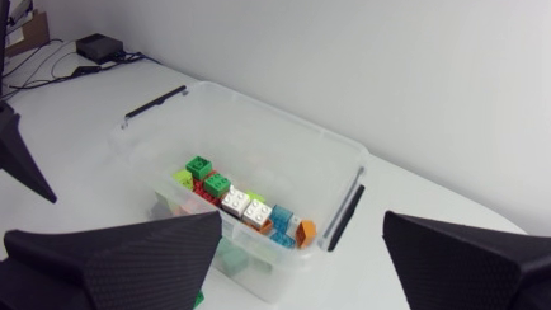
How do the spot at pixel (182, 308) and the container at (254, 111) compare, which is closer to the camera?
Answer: The spot at pixel (182, 308) is closer to the camera.
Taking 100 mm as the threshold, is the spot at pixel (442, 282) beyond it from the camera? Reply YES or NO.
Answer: NO.
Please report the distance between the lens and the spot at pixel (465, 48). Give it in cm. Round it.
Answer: About 42 cm.
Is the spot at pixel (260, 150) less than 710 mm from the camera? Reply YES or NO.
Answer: YES.
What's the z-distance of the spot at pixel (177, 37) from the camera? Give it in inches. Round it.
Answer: Roughly 32 in from the viewpoint.
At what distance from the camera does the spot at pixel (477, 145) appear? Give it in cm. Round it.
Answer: Depth: 49 cm.
